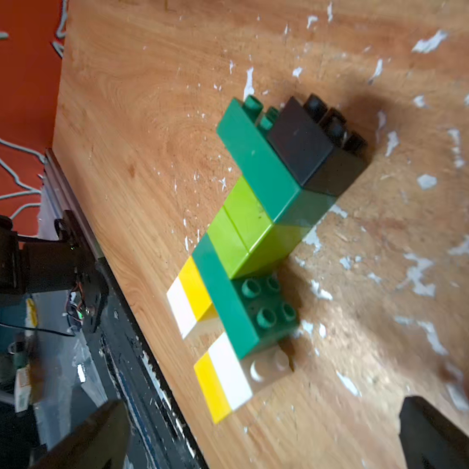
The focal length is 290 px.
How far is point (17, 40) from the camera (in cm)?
48.4
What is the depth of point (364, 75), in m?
0.130
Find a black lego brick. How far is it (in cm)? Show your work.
Pixel: (319, 150)
Edge pixels: (283, 108), (351, 183)
Apparent size = √((351 − 283)² + (183 − 108)²) = 101 px
True size ≈ 4.2 cm
Depth = focal length × true size / apparent size = 290 × 4.2 / 101 = 12.1 cm
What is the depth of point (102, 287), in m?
0.349
